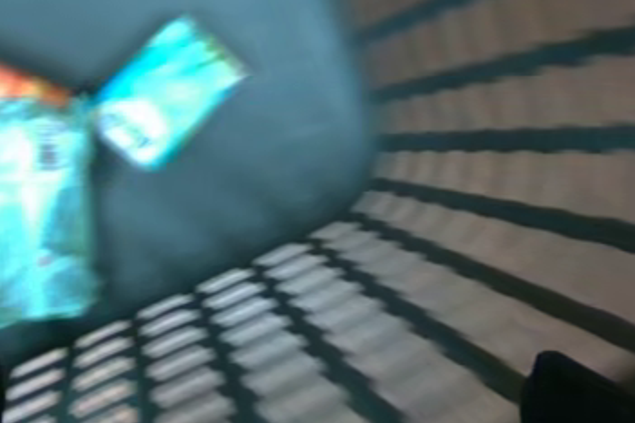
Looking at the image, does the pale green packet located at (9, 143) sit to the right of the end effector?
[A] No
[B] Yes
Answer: A
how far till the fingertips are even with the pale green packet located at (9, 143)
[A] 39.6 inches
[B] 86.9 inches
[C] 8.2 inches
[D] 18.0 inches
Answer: C
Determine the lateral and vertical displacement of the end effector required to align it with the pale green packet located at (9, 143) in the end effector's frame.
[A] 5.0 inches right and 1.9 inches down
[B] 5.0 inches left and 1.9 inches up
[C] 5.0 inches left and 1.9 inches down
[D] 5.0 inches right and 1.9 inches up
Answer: C
